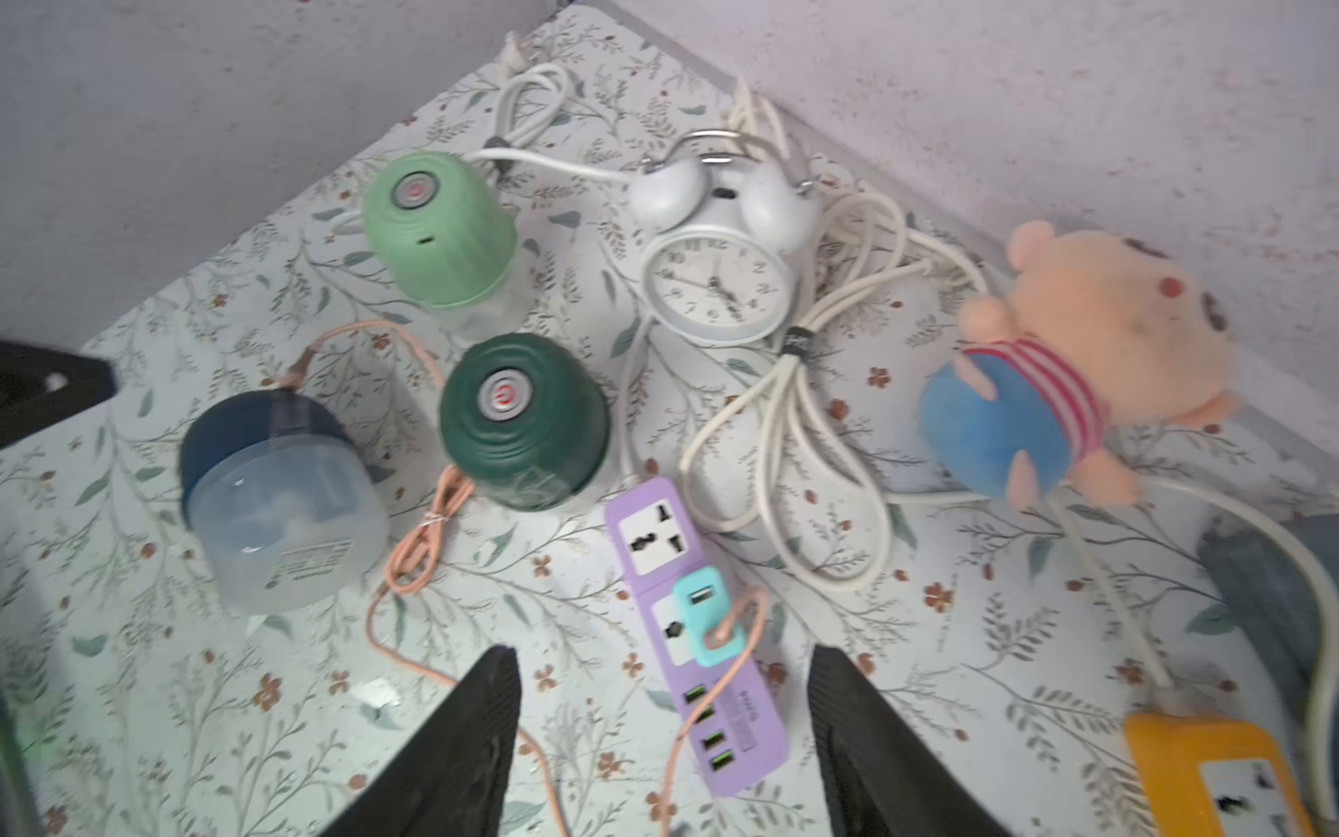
Question: If you cut the photo vertically between the purple power strip and the light green grinder at pixel (439,224), would the light green grinder at pixel (439,224) be on the left-hand piece?
Answer: Yes.

Question: To slide the light green grinder at pixel (439,224) toward the centre of the photo, which side of it should I push, right or left?
Answer: Left.

